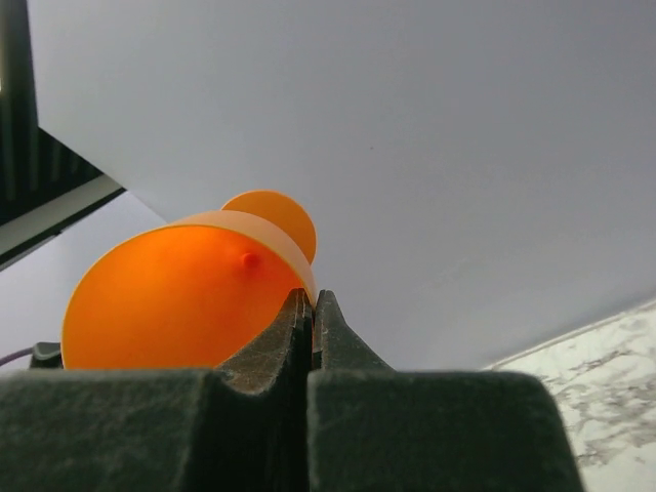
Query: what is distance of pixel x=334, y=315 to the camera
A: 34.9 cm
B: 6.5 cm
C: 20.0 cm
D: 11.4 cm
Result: D
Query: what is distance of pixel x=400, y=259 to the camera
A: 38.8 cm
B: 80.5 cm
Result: B
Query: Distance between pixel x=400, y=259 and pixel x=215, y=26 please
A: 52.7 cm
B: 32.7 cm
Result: A
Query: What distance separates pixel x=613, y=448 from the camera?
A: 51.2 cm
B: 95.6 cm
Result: A
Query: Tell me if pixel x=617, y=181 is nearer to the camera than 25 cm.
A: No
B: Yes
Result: A
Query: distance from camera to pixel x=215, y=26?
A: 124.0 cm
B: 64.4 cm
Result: B
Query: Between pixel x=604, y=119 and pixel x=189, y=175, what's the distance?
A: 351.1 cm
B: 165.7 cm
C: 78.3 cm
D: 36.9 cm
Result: C
